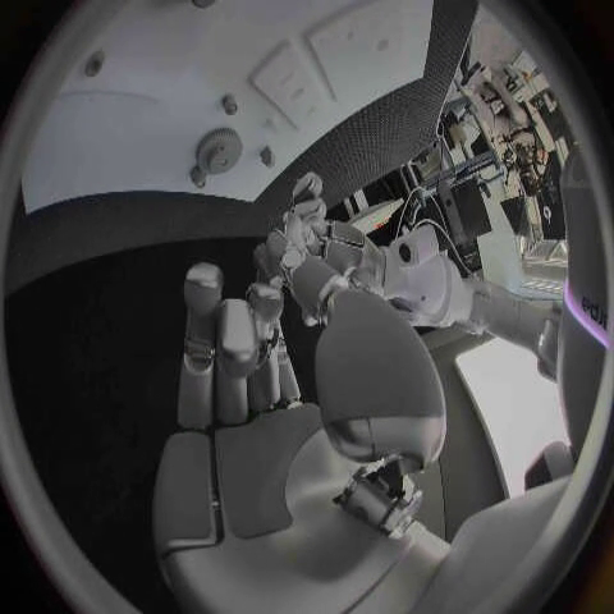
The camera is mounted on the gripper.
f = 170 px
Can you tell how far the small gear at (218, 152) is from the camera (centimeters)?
15.8 cm
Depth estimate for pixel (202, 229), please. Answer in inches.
13.0 in
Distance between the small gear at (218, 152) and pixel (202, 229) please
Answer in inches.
8.3 in
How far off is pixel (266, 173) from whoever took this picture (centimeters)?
27.5 cm
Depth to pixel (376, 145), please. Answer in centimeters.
32.6 cm
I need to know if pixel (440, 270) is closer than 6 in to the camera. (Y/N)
N
